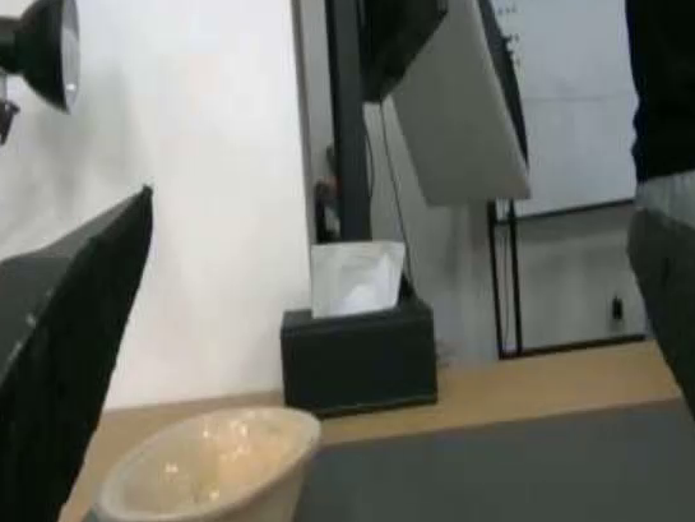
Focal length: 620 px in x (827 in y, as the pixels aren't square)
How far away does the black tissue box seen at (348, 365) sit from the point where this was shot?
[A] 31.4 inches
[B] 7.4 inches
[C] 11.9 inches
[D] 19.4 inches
[A] 31.4 inches
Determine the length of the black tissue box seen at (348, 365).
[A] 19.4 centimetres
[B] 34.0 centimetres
[A] 19.4 centimetres
